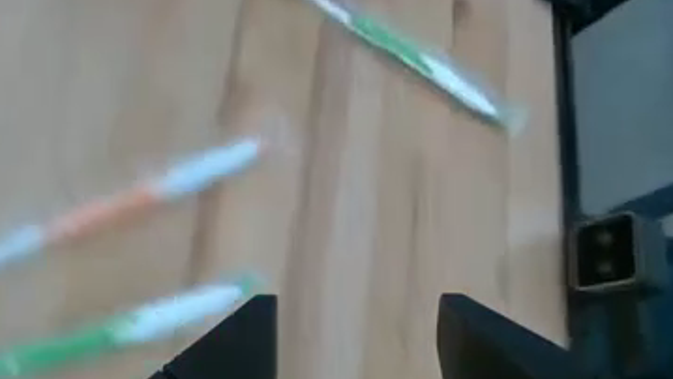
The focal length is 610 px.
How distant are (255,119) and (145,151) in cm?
6.1

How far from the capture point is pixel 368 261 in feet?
1.023

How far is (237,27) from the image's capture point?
32.4cm

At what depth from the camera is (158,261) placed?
0.854 ft

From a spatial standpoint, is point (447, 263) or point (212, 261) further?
point (447, 263)

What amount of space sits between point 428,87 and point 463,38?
2.17 inches

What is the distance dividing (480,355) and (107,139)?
0.741 feet

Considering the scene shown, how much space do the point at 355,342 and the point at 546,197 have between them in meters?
0.171

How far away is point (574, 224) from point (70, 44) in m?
0.307

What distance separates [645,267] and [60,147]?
306mm

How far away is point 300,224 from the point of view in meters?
0.301

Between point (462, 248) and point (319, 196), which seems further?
point (462, 248)

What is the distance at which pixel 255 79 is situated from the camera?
31.8 cm

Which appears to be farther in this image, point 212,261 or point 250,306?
point 212,261

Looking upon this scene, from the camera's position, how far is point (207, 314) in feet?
0.850

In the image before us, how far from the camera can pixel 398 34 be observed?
14.89 inches

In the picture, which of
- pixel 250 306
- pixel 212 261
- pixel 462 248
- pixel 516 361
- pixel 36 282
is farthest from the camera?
pixel 462 248

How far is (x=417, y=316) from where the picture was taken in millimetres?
315

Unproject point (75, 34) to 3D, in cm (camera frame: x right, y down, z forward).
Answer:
(-12.2, -7.3, 27.9)

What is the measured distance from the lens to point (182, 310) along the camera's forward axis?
0.252 m

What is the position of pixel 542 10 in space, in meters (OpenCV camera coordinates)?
(0.150, -0.131, 0.458)

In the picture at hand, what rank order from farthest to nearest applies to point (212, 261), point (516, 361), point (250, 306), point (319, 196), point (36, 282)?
point (319, 196) → point (212, 261) → point (36, 282) → point (250, 306) → point (516, 361)

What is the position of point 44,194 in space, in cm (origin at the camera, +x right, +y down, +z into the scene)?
(-12.3, 0.2, 24.8)
